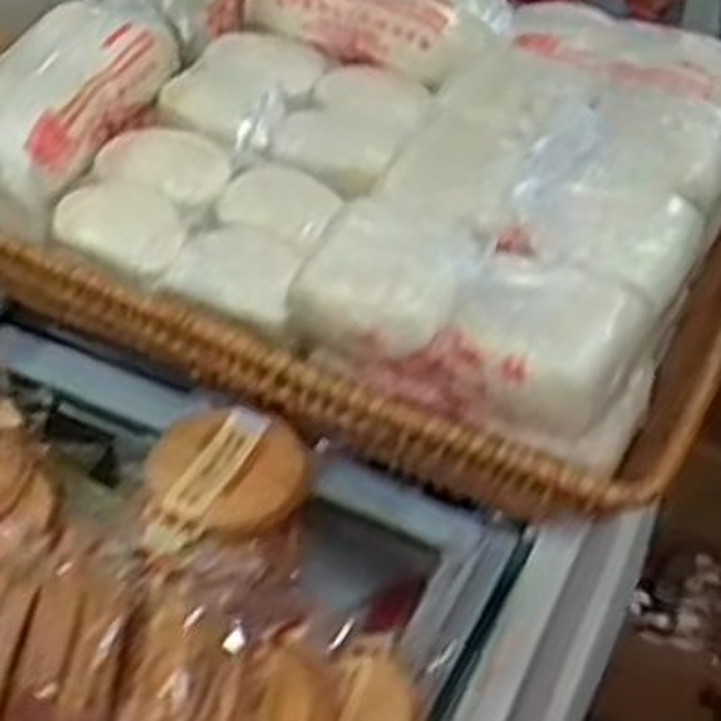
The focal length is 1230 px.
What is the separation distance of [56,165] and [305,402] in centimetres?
19.1

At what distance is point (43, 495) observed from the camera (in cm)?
65.0

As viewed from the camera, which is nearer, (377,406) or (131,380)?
(377,406)

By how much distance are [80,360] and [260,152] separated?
0.174 metres

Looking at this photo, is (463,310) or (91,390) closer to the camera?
(463,310)

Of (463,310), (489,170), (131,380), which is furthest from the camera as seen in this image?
(131,380)

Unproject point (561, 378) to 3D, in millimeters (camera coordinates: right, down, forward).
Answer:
(86, 8, 540)

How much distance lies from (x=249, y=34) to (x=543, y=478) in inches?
13.85

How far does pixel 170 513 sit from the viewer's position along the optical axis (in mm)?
600

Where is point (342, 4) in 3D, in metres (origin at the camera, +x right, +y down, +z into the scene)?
(-0.011, -0.212, 0.726)

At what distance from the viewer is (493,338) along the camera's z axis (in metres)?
0.549

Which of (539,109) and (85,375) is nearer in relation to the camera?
(539,109)

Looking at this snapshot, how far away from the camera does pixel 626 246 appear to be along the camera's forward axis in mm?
585

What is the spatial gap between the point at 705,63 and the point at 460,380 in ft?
0.756

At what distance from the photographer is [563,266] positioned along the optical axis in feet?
1.887

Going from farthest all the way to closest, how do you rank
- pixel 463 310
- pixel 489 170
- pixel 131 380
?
pixel 131 380, pixel 489 170, pixel 463 310

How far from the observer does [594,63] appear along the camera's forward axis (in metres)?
0.662

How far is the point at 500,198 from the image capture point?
0.608 metres

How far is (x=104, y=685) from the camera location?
526 mm

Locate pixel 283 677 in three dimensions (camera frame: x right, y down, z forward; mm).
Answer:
(-34, 137, 537)

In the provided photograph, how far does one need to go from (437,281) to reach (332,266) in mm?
56

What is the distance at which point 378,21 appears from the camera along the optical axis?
2.352 ft

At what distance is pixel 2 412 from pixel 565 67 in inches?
13.81
